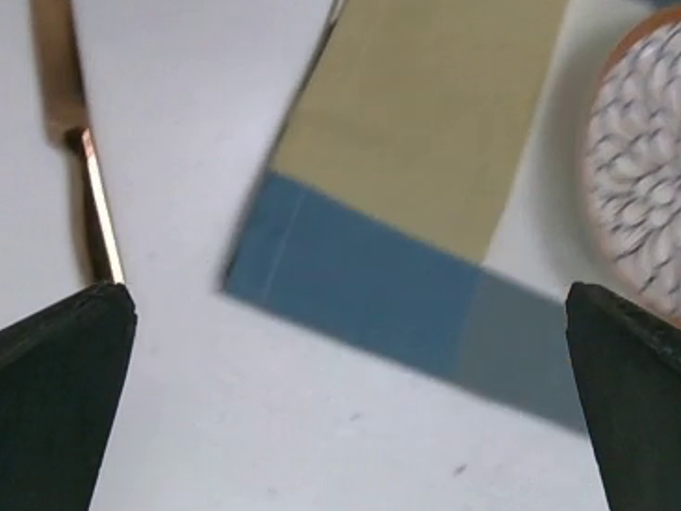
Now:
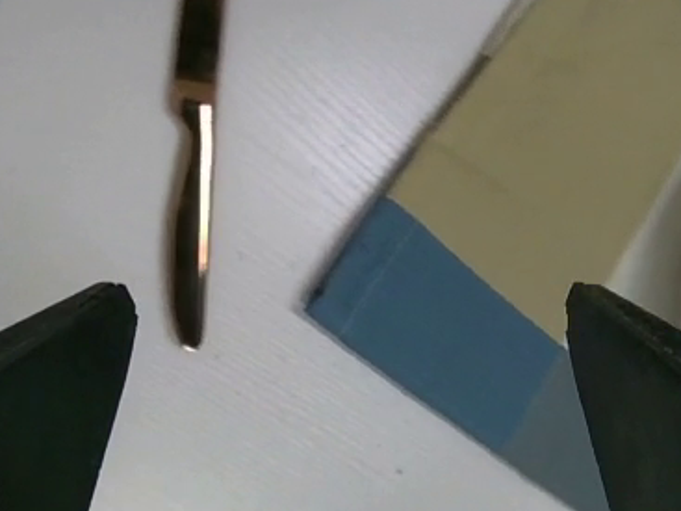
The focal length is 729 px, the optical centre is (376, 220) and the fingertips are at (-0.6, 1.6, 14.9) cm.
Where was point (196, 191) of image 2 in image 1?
[94, 207]
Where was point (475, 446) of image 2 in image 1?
[422, 379]
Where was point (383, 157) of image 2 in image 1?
[260, 136]
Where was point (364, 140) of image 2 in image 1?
[239, 126]
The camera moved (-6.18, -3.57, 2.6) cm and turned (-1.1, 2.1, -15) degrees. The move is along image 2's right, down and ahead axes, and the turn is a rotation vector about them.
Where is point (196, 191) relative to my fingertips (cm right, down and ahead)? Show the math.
Match in image 1: (94, 207)
Lens distortion: small
With the camera's turn undone = (94, 207) rotated by (1.1, -2.1, 15) degrees = (78, 116)
Parallax in x = 78 - 196 = -118 px
Pixels from centre = 78 - 376 = -298 px
Depth = (focal length * move right - pixels from centre * move ahead) / parallax = (729 * (-6.18) - (-298) * 2.6) / (-118) = (-4505.22 - (-774.8)) / (-118) = -3730.42 / (-118) = 31.6 cm
Right of the camera = (x - centre x) * depth / focal length = (196 - 376) * 31.6 / 729 = -7.8 cm
Down from the camera = (y - centre y) * depth / focal length = (191 - 220) * 31.6 / 729 = -1.3 cm
From the fingertips = (right, down, depth) - fingertips = (-7.8, -1.3, 31.6) - (-0.6, 1.6, 14.9) = (-7.2, -2.9, 16.7) cm
Between the fingers? no
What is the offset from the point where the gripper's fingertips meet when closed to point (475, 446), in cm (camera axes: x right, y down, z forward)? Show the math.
Match in image 1: (422, 379)
Lens distortion: small
With the camera's turn undone = (422, 379) rotated by (1.1, -2.1, 15) degrees = (355, 367)
Parallax in x = 355 - 475 = -120 px
Pixels from centre = 355 - 376 = -21 px
Depth = (focal length * move right - pixels from centre * move ahead) / parallax = (729 * (-6.18) - (-21) * 2.6) / (-120) = (-4505.22 - (-54.6)) / (-120) = -4450.62 / (-120) = 37.1 cm
Right of the camera = (x - centre x) * depth / focal length = (475 - 376) * 37.1 / 729 = 5.0 cm
Down from the camera = (y - centre y) * depth / focal length = (446 - 220) * 37.1 / 729 = 11.5 cm
From the fingertips = (right, down, depth) - fingertips = (5.0, 11.5, 37.1) - (-0.6, 1.6, 14.9) = (5.6, 9.9, 22.2) cm
Between the fingers? no
